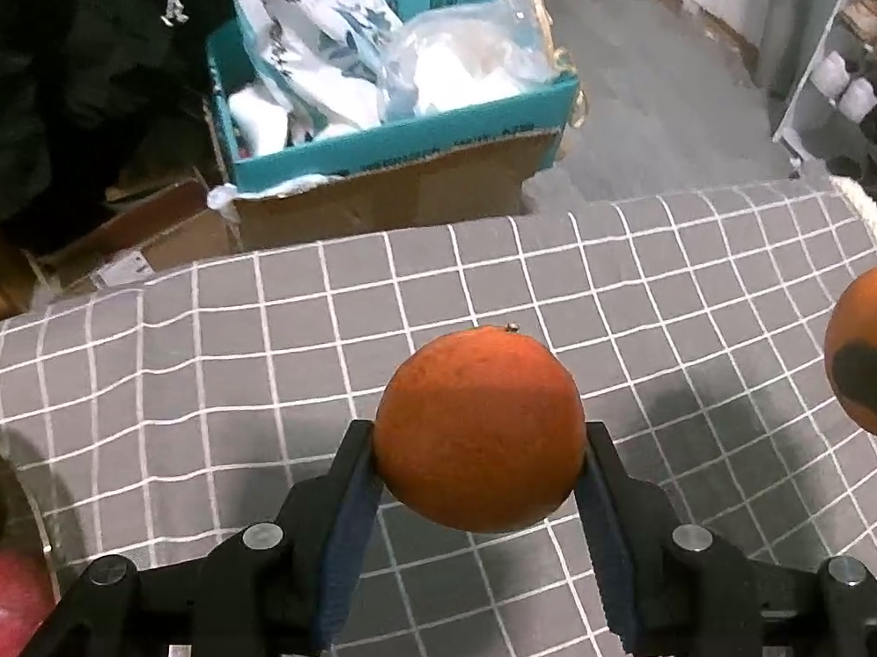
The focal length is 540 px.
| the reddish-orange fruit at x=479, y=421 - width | 0.04 m |
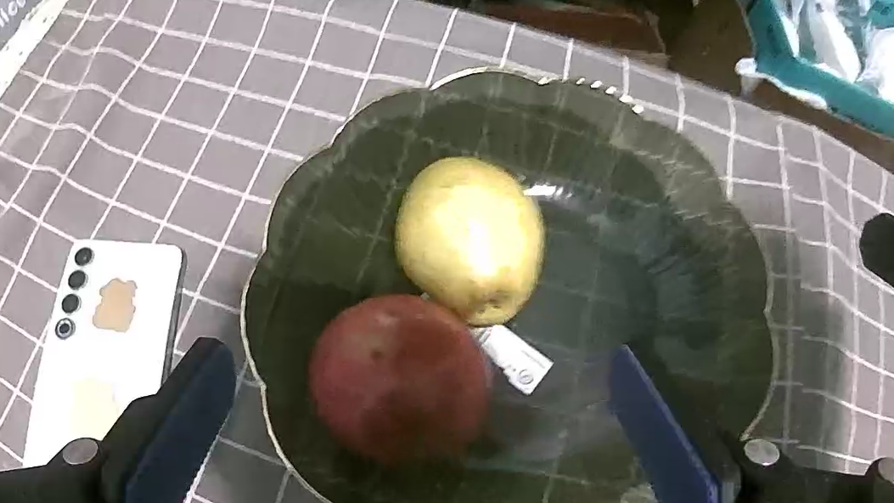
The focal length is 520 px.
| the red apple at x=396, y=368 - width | 0.07 m |
